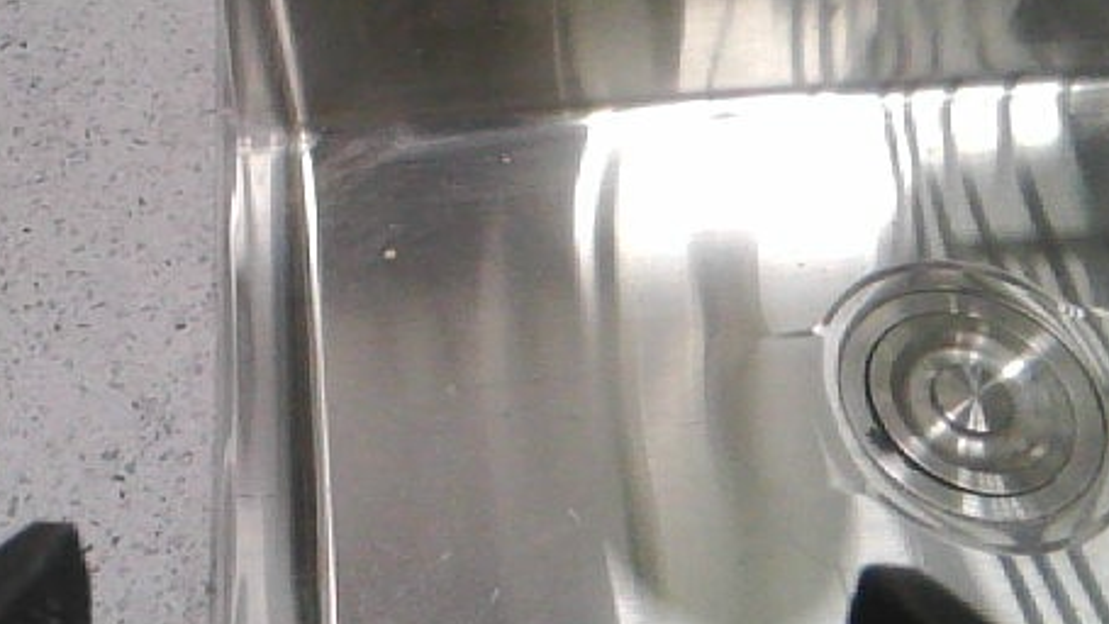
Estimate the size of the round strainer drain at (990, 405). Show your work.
Actual span ~ 11.5 cm
Opposite edges: (836, 425), (1100, 392)
Apparent span = sqrt((1100 - 836)**2 + (425 - 392)**2) = 266 px
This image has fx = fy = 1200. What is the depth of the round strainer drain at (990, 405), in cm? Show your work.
Depth = focal length * actual span / apparent span = 1200 * 11.5 / 266 = 51.9 cm
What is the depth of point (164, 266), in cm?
30.0
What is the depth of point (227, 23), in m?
0.350
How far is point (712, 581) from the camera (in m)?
0.461
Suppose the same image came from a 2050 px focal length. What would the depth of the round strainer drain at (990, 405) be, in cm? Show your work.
Depth = focal length * actual span / apparent span = 2050 * 11.5 / 266 = 88.6 cm
